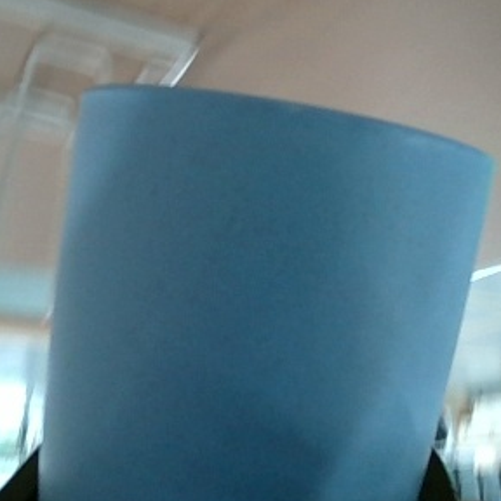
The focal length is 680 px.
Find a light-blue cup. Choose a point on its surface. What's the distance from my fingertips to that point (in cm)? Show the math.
Where the fingertips would meet: at (239, 448), depth ≈ 16.4 cm
Light-blue cup: at (260, 341), depth ≈ 9.8 cm
Forward = object depth - fingertip depth = 9.8 - 16.4 = -6.6 cm
Right of the fingertips ≈ 0.7 cm
Down from the fingertips ≈ -4.1 cm
Distance = sqrt(forward^2 + right^2 + down^2) = sqrt((-6.6)^2 + 0.7^2 + (-4.1)^2) = 7.8 cm
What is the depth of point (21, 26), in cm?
39.0
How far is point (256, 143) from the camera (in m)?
0.096
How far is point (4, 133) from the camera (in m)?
0.504
